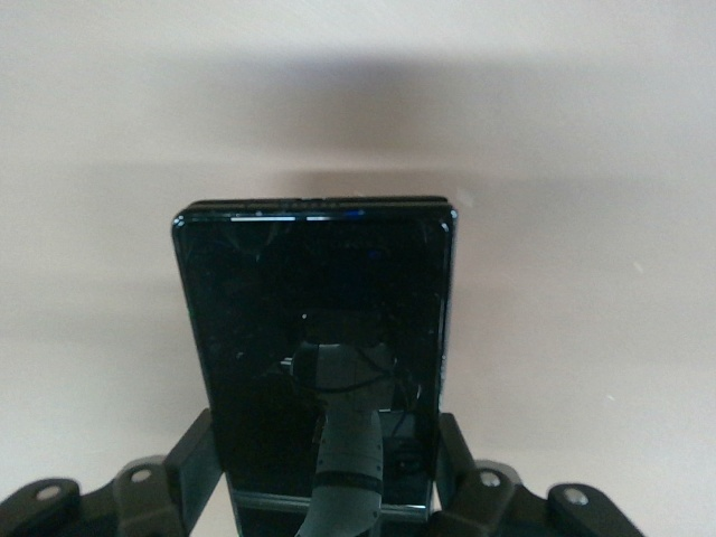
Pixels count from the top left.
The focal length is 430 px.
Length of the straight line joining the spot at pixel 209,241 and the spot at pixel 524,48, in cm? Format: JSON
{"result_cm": 13.7}
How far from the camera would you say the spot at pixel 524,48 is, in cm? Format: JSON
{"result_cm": 16.3}
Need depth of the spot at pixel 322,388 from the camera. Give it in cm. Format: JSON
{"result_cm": 12.7}
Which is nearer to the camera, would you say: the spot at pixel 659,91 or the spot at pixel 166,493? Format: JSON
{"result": "spot at pixel 166,493"}
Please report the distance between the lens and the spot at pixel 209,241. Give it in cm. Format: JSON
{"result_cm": 10.9}
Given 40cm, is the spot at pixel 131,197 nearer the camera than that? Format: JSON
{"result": true}
